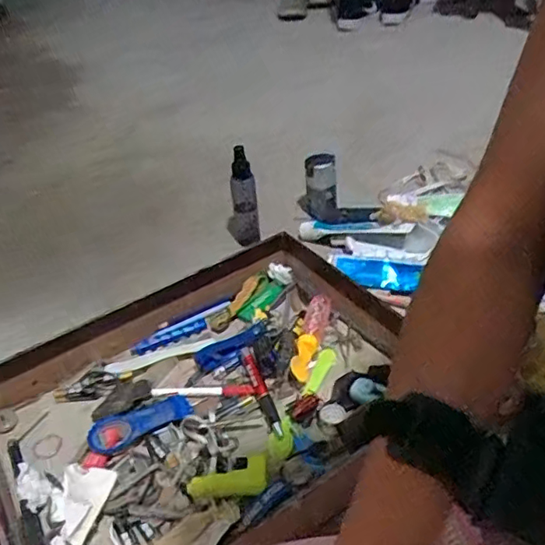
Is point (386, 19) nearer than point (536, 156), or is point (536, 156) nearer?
point (536, 156)

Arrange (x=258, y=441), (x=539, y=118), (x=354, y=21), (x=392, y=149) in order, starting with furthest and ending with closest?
(x=354, y=21), (x=392, y=149), (x=258, y=441), (x=539, y=118)

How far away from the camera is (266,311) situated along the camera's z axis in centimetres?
69.3

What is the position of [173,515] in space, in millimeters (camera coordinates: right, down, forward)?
(-90, 219, 497)

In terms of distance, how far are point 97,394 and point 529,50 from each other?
21.12 inches

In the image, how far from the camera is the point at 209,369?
2.065 feet

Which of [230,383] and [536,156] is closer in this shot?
[536,156]

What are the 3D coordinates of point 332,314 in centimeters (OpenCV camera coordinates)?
(7.3, 5.2, 67.7)

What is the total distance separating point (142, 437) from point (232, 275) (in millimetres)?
239

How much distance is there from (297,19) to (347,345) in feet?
6.030

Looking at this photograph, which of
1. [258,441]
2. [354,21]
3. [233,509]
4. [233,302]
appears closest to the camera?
[233,509]

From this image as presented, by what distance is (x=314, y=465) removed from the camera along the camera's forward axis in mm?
520

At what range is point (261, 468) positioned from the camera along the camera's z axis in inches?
19.90

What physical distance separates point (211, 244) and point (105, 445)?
51.5 cm

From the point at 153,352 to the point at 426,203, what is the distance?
448 mm

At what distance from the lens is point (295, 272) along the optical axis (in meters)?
0.747

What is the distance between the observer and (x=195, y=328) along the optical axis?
2.273ft

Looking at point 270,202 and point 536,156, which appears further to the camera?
point 270,202

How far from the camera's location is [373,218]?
80.8 centimetres

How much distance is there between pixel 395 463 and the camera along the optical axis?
269mm

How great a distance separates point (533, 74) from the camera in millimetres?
282

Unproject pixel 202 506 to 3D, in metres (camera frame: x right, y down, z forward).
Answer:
(-0.063, 0.209, 0.491)

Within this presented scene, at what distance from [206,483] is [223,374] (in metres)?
0.146
